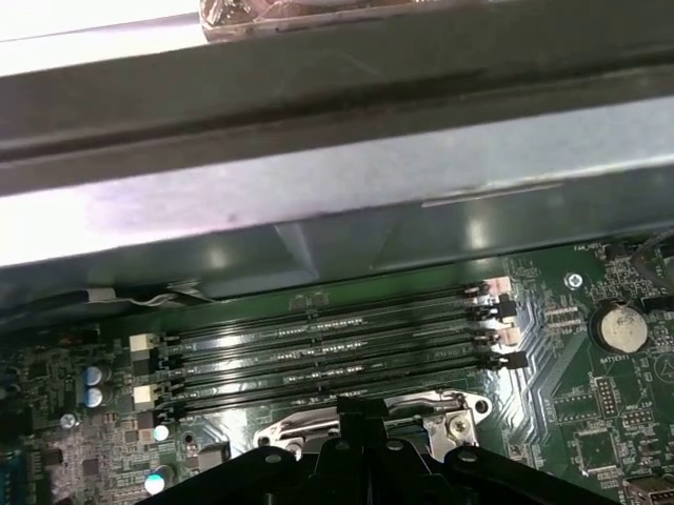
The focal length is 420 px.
> Hey, which is nearer the camera, the spot at pixel column 490, row 64 or the spot at pixel column 119, row 370?
The spot at pixel column 490, row 64
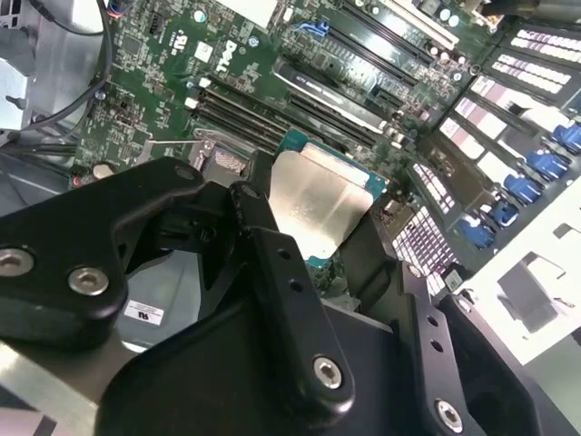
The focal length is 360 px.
> Hey, which is nearer the camera, the spot at pixel column 501, row 83 or the spot at pixel column 422, row 212?
The spot at pixel column 501, row 83
